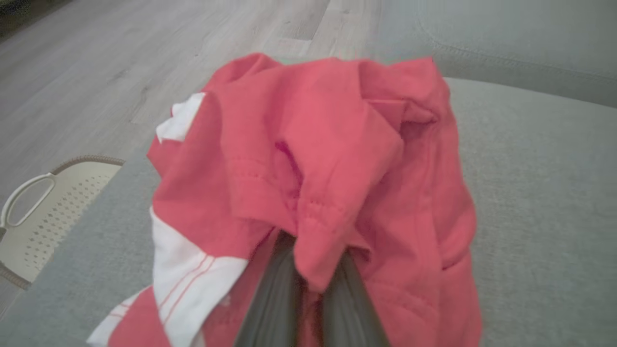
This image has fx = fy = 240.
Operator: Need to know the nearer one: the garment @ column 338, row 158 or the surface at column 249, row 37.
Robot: the garment @ column 338, row 158
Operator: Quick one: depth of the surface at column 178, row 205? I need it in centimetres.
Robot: It's 10.3 centimeters away.
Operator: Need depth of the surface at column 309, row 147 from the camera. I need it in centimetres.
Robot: It's roughly 7.9 centimeters from the lens.
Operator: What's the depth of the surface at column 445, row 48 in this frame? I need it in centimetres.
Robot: Maybe 34.5 centimeters.
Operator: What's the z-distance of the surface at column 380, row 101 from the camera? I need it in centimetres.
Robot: It's roughly 9.3 centimeters from the lens.
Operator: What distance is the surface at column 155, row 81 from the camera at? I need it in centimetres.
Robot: Roughly 83.5 centimeters.
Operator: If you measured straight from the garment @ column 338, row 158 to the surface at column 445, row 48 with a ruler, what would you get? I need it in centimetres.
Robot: Around 38.7 centimeters.
